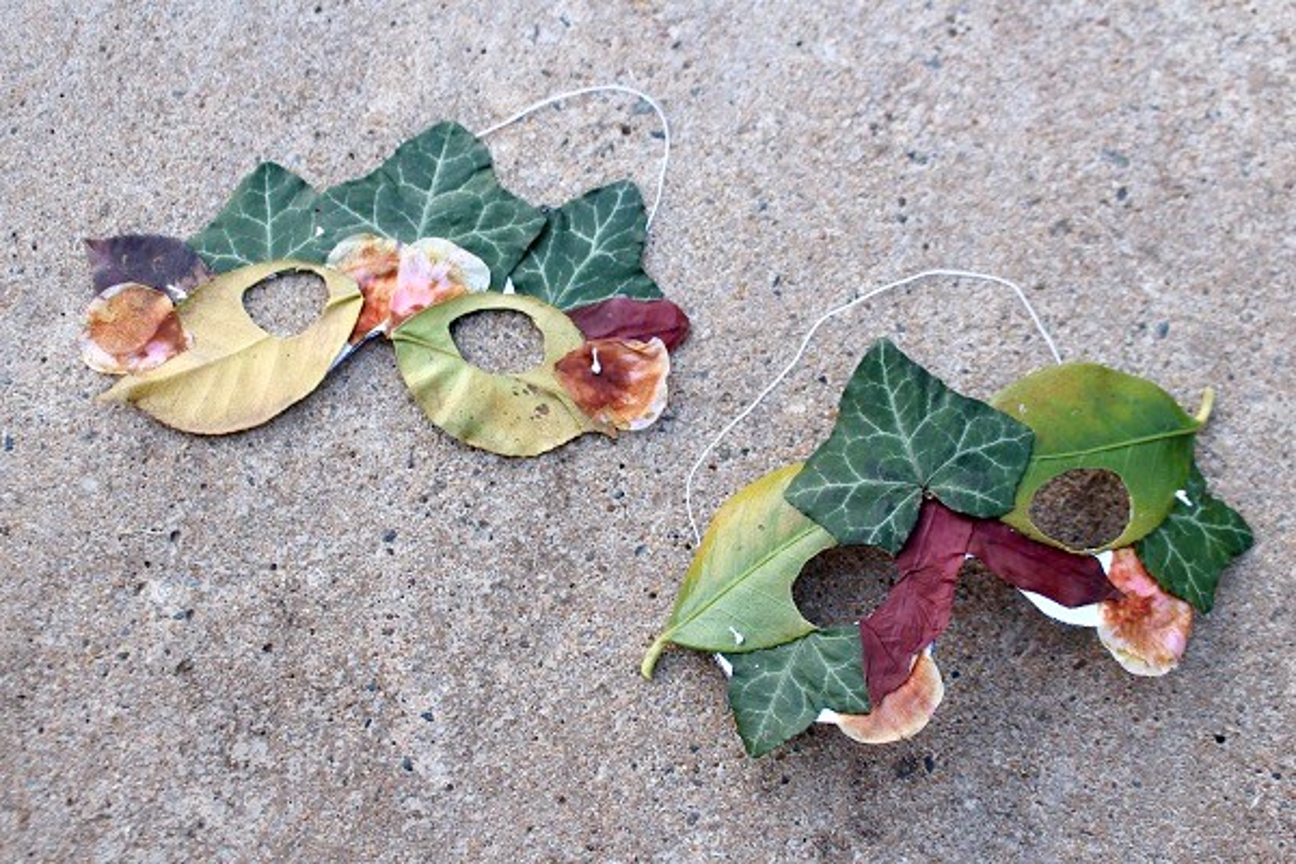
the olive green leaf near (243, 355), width Around 50 millimeters.
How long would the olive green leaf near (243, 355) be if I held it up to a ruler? Around 93 millimeters.
